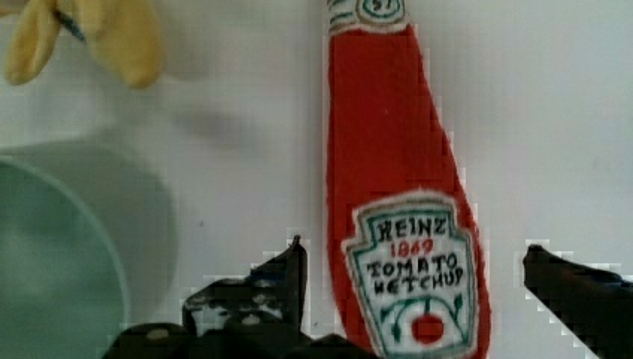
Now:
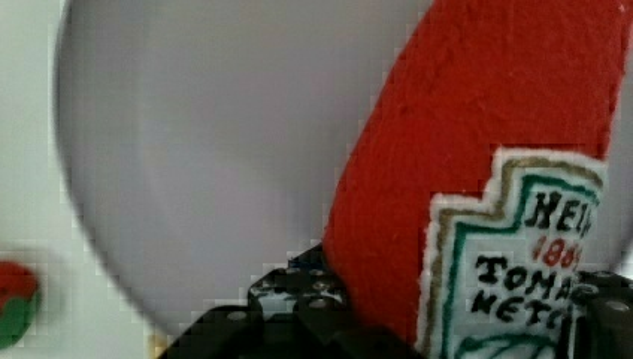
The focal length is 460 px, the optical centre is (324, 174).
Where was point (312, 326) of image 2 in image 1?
on the gripper
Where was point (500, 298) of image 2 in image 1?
moved
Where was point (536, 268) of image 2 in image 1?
moved
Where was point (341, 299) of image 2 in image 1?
on the gripper
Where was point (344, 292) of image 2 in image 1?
on the gripper
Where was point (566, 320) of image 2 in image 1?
on the gripper
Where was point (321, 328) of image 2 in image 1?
on the gripper
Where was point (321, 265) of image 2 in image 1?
on the gripper
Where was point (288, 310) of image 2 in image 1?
on the gripper
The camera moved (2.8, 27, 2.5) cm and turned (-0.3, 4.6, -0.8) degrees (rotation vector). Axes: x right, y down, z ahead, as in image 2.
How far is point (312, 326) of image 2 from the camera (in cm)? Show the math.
Match in image 1: it moves with the camera, so can't triangulate
Depth by eye ≈ 9.9 cm
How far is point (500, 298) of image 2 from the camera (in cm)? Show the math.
Match in image 1: it moved, so can't triangulate
Depth by eye ≈ 11.1 cm
